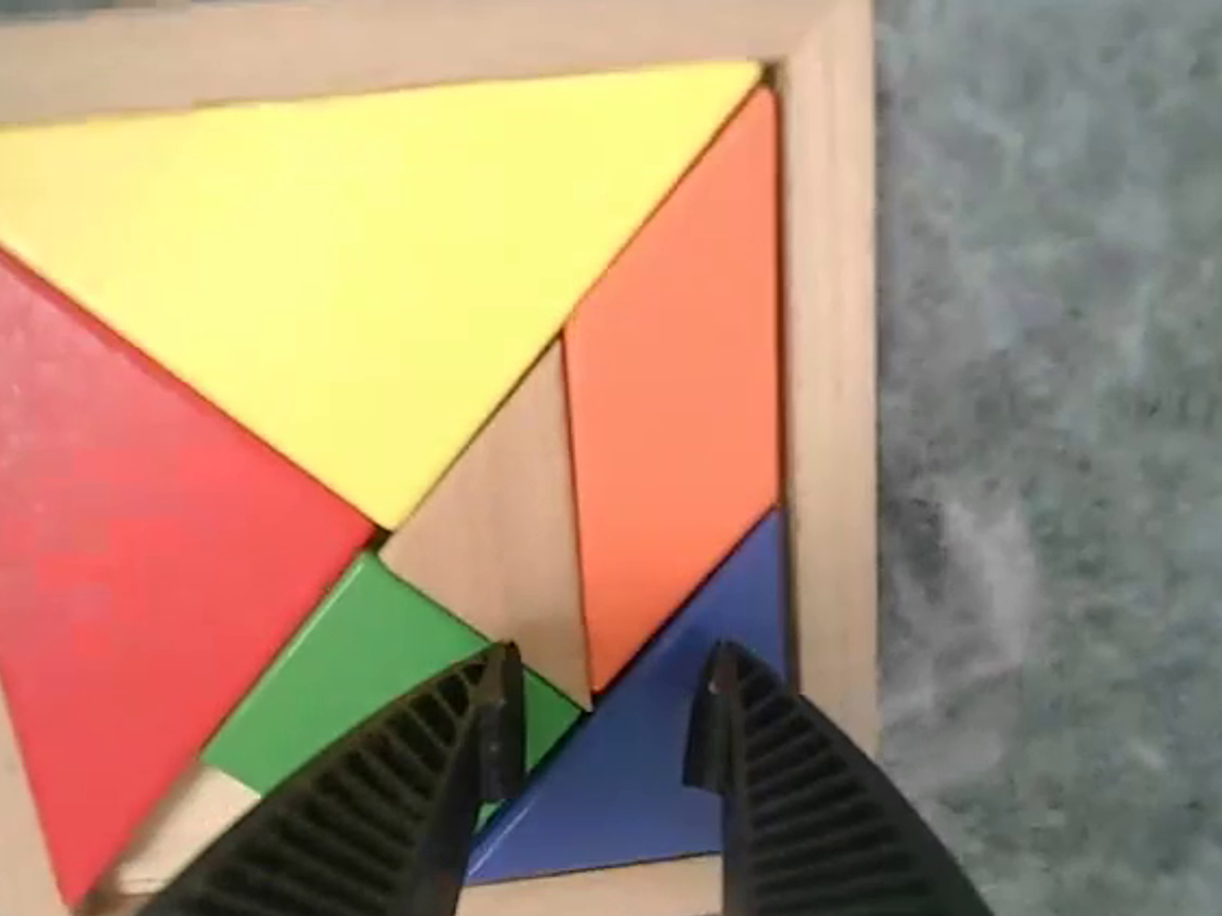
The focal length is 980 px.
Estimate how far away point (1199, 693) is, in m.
0.148
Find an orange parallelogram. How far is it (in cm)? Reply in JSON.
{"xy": [671, 391], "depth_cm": 12.5}
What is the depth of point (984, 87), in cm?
12.3
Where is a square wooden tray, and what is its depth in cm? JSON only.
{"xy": [834, 326], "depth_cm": 12.4}
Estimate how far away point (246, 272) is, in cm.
11.8
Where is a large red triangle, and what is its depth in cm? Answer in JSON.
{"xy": [74, 543], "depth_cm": 12.4}
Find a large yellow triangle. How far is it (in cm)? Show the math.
Position in the image: (357, 261)
Edges: (318, 100), (358, 508)
Size in the image = sqrt((358 - 318)^2 + (508 - 100)^2) = 410 px
Actual size: about 4.8 cm
Distance = focal length * actual size / size in the image = 980 * 4.8 / 410 = 11.5 cm
